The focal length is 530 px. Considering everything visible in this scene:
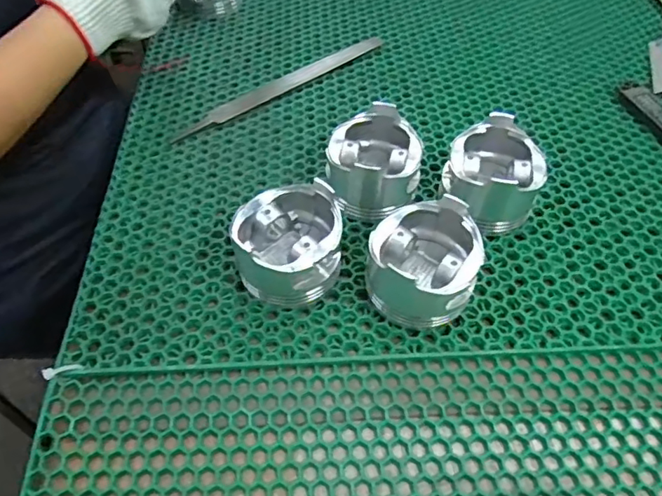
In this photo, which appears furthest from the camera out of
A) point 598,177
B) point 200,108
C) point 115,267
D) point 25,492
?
point 200,108

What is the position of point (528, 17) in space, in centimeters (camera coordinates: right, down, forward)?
(22.2, -26.0, 59.9)

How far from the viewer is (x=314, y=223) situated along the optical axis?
38.5 centimetres

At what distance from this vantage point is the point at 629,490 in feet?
0.986

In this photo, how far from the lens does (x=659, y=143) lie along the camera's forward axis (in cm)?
46.4

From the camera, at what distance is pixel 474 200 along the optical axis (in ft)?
1.303

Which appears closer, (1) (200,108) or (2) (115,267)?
(2) (115,267)

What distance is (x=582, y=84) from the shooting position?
51.7cm

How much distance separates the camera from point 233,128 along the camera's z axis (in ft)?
1.557

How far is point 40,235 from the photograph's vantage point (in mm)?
560

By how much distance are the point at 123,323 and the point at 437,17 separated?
46.8cm

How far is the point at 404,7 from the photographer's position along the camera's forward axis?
0.605m

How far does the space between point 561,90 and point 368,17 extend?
0.223m

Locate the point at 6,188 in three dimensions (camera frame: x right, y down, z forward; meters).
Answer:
(-0.317, -0.058, 0.520)

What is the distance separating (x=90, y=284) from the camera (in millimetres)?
375

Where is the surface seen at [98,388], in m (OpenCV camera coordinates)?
(-0.144, 0.087, 0.330)

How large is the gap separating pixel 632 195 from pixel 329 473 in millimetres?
327

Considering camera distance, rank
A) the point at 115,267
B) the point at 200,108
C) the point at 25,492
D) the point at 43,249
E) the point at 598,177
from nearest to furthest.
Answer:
the point at 25,492 → the point at 115,267 → the point at 598,177 → the point at 200,108 → the point at 43,249

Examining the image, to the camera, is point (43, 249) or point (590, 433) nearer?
point (590, 433)

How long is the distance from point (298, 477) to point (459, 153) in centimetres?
24.9

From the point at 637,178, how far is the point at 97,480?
1.490 ft

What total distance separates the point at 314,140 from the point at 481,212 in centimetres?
15.8

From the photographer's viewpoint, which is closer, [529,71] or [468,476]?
[468,476]
